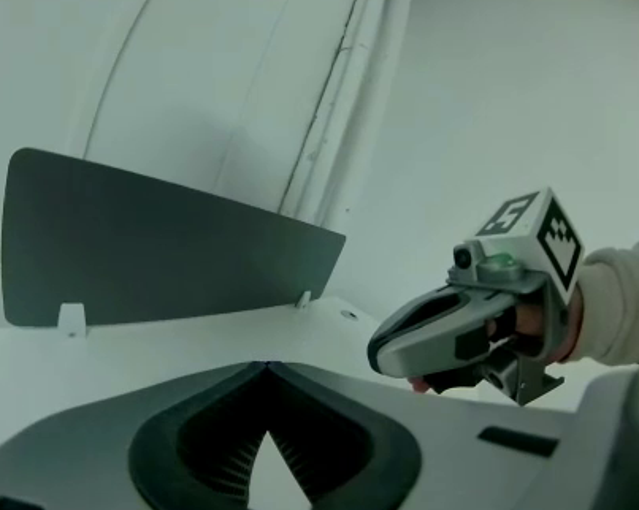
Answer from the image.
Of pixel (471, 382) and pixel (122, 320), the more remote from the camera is pixel (122, 320).
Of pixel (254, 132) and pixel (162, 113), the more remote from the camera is pixel (254, 132).
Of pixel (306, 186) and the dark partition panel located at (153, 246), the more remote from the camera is pixel (306, 186).
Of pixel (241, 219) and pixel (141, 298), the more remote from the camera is pixel (241, 219).
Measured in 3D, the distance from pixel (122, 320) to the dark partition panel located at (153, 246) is 142 millimetres.
